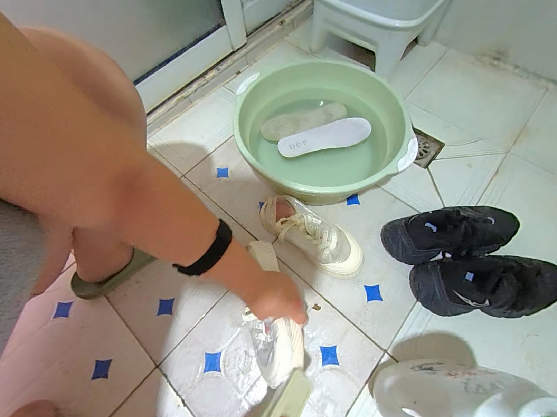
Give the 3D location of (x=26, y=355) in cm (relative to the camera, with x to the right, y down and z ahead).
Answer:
(-48.0, 28.0, 44.8)

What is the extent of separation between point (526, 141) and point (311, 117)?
0.553m

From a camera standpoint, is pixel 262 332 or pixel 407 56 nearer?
pixel 262 332

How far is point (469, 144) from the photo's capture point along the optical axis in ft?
2.074

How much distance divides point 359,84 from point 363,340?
1.860 feet

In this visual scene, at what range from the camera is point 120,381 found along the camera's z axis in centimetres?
43.2

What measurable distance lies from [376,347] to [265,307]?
25.4 cm

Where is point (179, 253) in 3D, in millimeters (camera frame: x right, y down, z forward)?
(-115, 52, 272)

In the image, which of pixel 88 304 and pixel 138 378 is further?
pixel 88 304

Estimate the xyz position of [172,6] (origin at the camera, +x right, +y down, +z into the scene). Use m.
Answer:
(-0.286, -0.546, 0.634)

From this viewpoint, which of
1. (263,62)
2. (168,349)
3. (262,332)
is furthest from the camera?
(263,62)

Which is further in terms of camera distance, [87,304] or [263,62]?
[263,62]

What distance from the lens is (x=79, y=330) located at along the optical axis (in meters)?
0.473

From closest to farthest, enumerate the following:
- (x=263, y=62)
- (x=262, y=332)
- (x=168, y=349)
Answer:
(x=262, y=332), (x=168, y=349), (x=263, y=62)

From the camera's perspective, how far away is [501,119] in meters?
0.633

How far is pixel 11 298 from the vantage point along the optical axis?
0.548ft

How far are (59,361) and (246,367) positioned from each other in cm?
35.9

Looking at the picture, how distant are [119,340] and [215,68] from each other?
761mm

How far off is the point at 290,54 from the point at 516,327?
94.0cm

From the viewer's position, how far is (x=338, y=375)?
0.426 meters

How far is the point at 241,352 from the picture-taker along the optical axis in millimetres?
443

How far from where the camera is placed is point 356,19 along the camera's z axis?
2.094 feet

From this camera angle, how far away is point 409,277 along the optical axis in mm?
493
